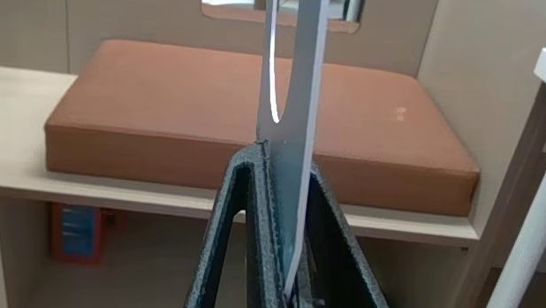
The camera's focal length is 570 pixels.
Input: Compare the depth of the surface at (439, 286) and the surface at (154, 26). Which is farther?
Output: the surface at (154, 26)
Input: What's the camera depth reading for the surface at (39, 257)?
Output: 1140 millimetres
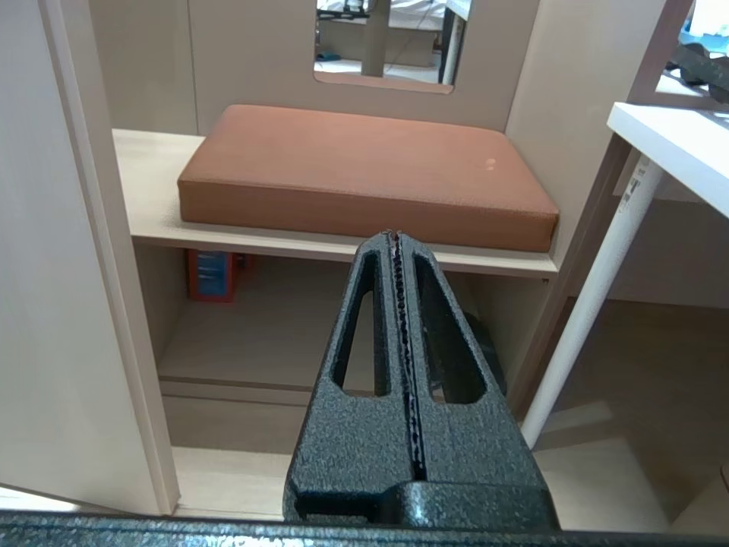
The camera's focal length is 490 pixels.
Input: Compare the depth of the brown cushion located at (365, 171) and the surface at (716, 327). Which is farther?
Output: the surface at (716, 327)
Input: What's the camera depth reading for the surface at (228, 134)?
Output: 1016 millimetres
